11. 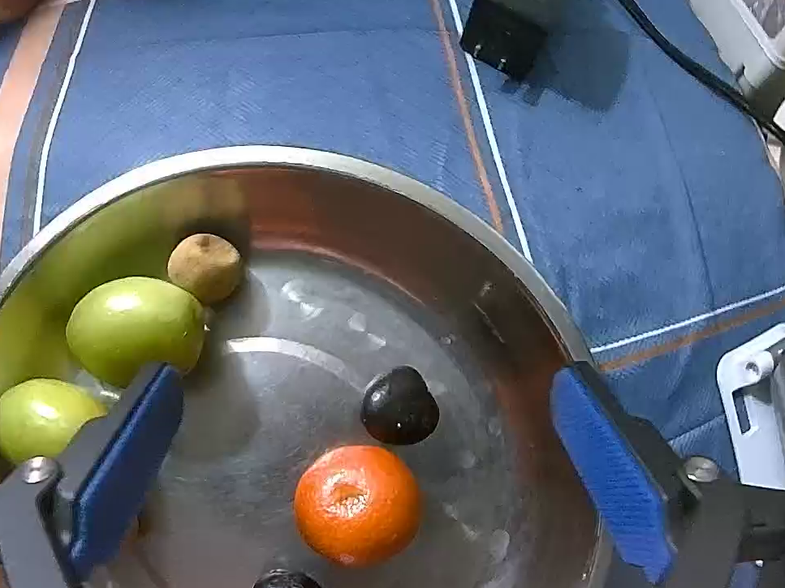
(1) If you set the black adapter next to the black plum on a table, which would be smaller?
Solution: The black plum
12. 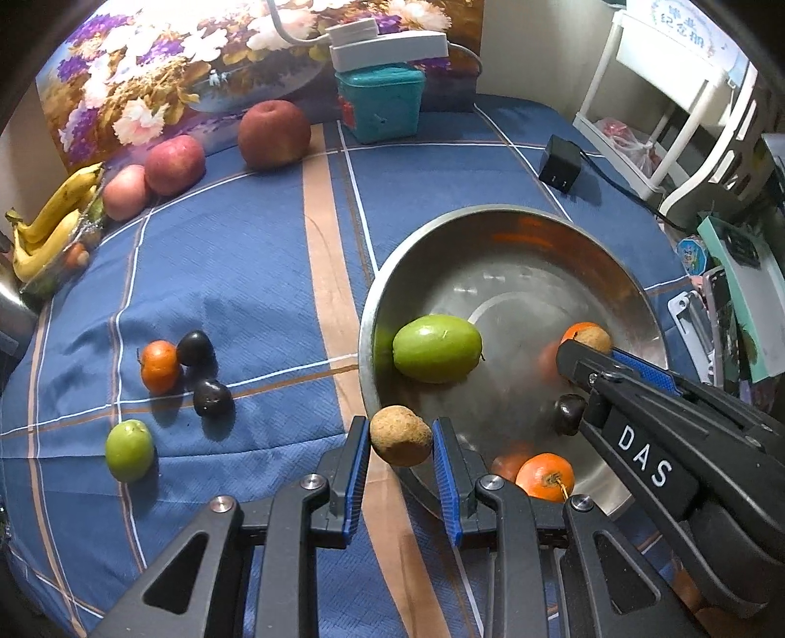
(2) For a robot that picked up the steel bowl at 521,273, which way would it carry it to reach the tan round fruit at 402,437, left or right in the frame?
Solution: Left
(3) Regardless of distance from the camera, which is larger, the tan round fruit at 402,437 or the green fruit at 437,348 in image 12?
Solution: The green fruit
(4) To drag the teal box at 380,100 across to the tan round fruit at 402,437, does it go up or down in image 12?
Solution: Down
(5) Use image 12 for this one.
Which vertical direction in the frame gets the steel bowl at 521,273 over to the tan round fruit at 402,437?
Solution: Down
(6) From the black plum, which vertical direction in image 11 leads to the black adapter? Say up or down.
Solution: Up
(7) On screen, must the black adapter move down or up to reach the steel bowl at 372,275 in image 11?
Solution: Down
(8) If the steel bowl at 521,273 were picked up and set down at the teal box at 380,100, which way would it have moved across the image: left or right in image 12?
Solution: Left
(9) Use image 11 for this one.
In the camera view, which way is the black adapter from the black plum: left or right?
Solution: Right
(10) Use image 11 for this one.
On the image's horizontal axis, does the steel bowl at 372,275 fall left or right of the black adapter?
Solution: Left
